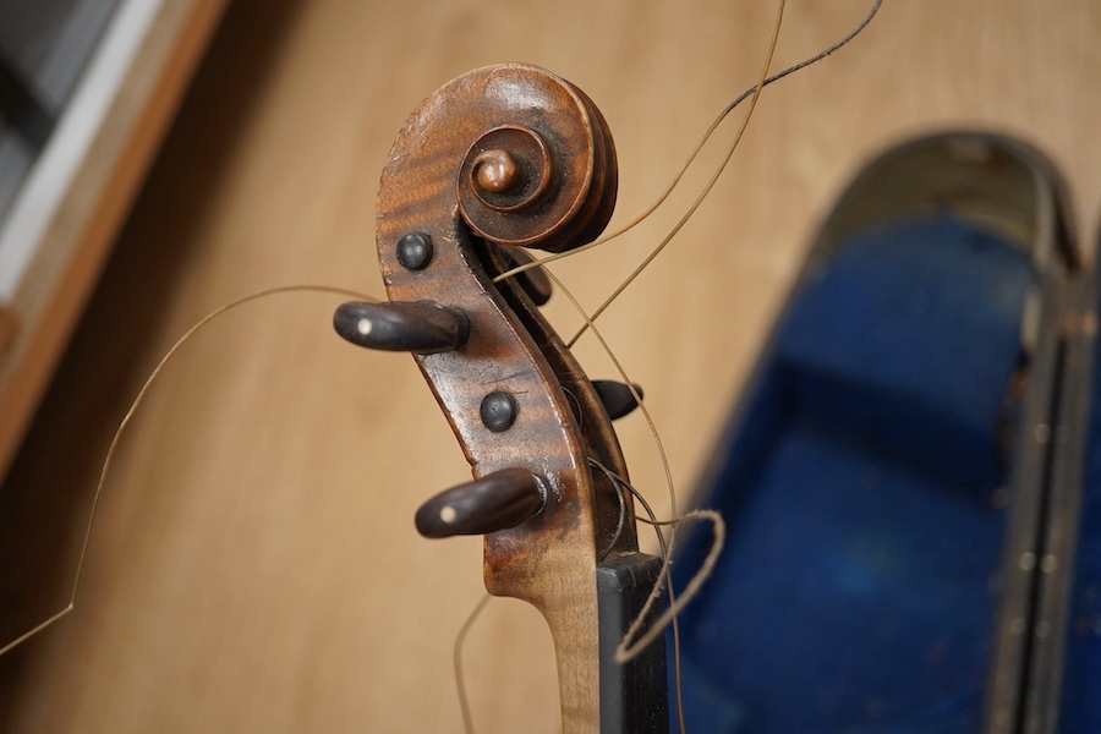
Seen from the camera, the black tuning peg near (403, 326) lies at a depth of 27.4 centimeters.
